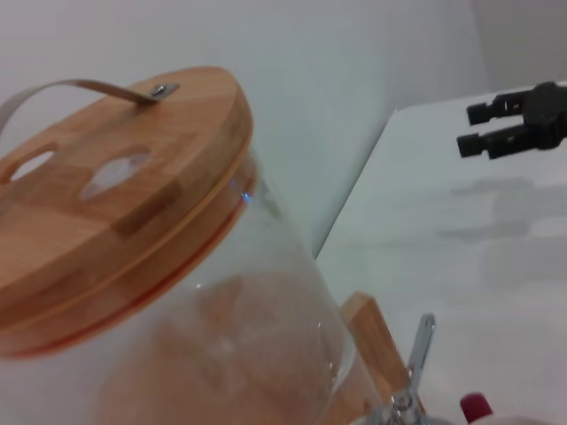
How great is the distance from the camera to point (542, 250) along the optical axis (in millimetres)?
369

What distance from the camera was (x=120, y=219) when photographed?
5.33 inches

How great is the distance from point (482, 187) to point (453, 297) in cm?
11.6

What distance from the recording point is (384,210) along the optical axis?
18.49 inches

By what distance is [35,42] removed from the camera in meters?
0.27

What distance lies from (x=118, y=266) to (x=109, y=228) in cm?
1.0

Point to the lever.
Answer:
(418, 355)

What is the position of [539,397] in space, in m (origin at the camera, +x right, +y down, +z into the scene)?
(0.142, 0.099, 0.295)

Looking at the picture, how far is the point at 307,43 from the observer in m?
0.47

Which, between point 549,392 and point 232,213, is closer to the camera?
point 232,213

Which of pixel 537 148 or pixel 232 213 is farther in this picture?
pixel 537 148

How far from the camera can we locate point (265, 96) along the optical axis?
41.8 cm

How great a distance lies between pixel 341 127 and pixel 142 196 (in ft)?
1.31

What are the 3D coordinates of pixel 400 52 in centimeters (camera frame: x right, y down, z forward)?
(14.2, -18.7, 62.4)

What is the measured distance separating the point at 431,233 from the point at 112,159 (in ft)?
1.02

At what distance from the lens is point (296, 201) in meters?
0.46

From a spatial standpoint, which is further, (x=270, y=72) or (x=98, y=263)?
(x=270, y=72)

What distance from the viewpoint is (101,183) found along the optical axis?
0.16m
